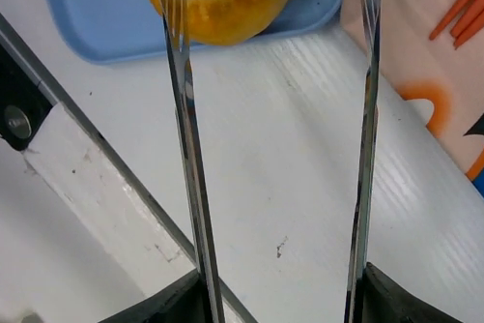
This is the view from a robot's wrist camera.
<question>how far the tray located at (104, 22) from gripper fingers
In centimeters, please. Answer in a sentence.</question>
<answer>From the fingertips, the distance to the tray located at (104, 22) comes to 23.8 centimeters.</answer>
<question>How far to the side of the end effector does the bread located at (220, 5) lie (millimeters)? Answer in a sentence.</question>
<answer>The arm's lateral step to align the jaws with the bread located at (220, 5) is 36 millimeters to the left.</answer>
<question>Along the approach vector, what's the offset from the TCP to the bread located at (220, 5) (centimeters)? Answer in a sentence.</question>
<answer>Ignoring sideways offset, the bread located at (220, 5) is ahead of the fingertips along the gripper's axis by 13.3 centimeters.</answer>
